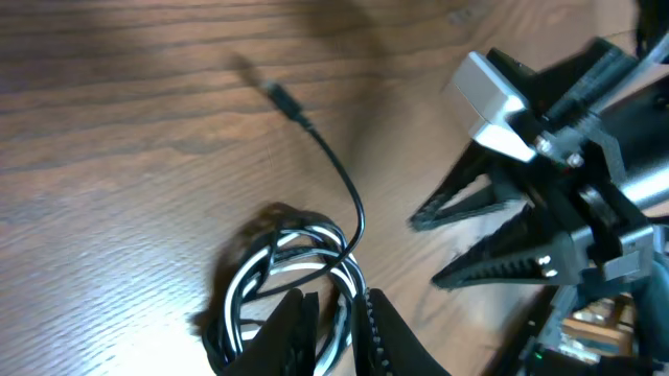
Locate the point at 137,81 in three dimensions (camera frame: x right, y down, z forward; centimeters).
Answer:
(-10.7, -5.7, 18.1)

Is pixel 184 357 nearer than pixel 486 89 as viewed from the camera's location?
No

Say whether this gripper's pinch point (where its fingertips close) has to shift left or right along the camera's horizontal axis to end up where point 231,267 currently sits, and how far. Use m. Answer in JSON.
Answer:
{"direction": "left", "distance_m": 0.066}

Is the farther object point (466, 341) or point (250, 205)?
point (466, 341)

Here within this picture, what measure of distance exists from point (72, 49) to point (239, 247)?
0.448ft

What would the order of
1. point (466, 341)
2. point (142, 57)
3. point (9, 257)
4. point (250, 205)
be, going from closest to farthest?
point (9, 257) → point (142, 57) → point (250, 205) → point (466, 341)

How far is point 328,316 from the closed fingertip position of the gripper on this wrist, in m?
0.18

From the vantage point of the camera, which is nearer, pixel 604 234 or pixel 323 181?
pixel 604 234

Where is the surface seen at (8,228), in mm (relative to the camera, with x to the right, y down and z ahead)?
(-147, 18, 151)

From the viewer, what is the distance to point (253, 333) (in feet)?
0.73

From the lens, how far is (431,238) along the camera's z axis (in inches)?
13.77

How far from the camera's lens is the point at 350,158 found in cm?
27.8

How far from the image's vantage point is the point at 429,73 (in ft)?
1.12

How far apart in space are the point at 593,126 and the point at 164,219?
0.22 m

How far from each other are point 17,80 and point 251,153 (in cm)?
11.6

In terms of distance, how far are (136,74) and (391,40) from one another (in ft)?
0.70

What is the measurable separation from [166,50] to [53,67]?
5.3 cm

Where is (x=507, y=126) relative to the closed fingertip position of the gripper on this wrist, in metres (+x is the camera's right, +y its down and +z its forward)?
(0.067, -0.057, 0.035)

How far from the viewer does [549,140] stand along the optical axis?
0.14m

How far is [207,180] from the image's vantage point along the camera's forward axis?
8.11 inches

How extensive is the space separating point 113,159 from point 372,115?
0.19 meters

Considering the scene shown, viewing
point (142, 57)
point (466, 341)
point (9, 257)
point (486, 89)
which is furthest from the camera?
point (466, 341)

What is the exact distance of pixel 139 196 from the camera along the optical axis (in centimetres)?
18.3

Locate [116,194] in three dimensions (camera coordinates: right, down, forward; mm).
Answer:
(-115, 3, 176)

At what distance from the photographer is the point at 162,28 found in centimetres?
18.8

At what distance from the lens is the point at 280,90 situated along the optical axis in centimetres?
23.6

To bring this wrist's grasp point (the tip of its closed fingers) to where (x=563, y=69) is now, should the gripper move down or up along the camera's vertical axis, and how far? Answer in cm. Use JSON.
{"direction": "up", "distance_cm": 7.8}
